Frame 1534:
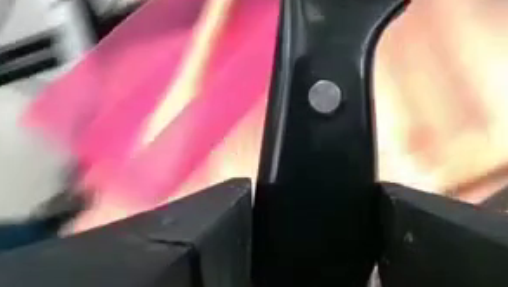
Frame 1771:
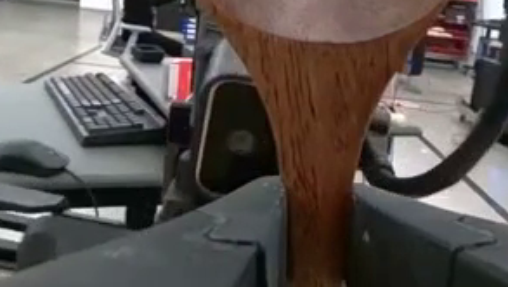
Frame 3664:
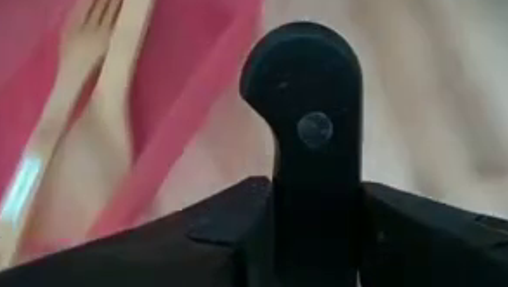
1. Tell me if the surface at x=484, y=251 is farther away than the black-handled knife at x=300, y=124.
no
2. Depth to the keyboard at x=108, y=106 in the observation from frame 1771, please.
approx. 42.5 inches
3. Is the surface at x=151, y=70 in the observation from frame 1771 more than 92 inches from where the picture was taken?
no
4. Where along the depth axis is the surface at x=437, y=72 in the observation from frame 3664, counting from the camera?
approx. 16.6 inches
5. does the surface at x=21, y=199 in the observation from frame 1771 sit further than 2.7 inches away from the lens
yes
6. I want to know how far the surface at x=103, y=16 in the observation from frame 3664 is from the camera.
approx. 17.8 inches
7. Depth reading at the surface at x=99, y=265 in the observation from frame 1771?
approx. 2.0 inches
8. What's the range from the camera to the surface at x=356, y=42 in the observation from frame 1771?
approx. 3.6 inches
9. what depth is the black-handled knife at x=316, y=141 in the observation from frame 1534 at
approx. 4.1 inches
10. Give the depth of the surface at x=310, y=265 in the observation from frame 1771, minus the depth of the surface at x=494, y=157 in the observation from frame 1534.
-12.8 inches
